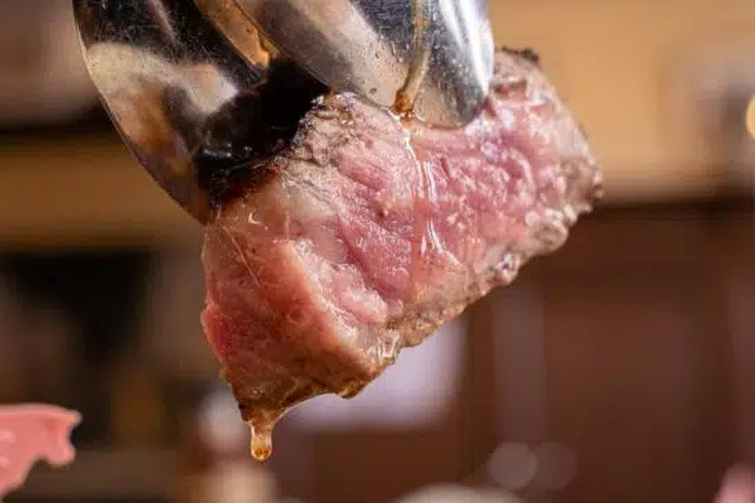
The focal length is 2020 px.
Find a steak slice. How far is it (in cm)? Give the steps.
Location: (384, 236)
Opposite edges: (214, 347), (570, 118)
Apparent size = √((570 - 214)² + (347 - 118)²) = 423 px
Real size ≈ 6.4 cm
Distance = focal length · real size / apparent size = 2020 · 6.4 / 423 = 30.6 cm
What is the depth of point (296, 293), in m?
0.297
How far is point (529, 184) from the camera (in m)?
0.328
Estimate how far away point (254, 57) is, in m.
0.295
